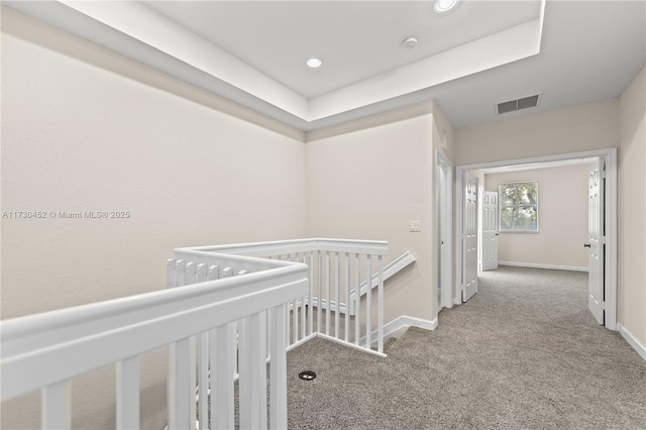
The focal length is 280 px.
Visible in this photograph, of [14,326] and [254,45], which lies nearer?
[14,326]

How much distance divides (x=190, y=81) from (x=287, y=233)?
2.01 metres

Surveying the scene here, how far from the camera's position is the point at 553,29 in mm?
1983

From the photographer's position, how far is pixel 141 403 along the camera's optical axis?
2.28 metres

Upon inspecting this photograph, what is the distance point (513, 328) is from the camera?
3035mm

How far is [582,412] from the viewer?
5.70 feet

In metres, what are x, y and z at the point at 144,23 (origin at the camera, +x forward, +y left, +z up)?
(2.10, 1.32, 1.42)

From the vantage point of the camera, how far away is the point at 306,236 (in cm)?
408

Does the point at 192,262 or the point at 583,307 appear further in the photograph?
the point at 583,307

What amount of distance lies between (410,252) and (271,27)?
101 inches

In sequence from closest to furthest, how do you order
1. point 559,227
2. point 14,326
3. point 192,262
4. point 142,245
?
point 14,326, point 192,262, point 142,245, point 559,227

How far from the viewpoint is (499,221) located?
7.29 metres

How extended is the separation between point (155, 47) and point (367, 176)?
2.42 metres

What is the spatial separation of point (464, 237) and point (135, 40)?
13.8 feet

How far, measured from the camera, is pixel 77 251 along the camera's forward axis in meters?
1.99

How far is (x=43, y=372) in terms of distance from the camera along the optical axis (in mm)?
575

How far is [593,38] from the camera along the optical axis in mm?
2053

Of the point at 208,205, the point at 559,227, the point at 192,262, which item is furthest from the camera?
the point at 559,227

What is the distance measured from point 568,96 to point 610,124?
0.56m

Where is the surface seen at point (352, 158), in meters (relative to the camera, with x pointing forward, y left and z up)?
(3.64, -0.38, 0.72)

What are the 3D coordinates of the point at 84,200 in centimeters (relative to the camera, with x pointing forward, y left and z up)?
(203, 171, 10)

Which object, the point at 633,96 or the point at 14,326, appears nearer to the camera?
the point at 14,326

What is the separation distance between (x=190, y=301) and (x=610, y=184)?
4.05 meters
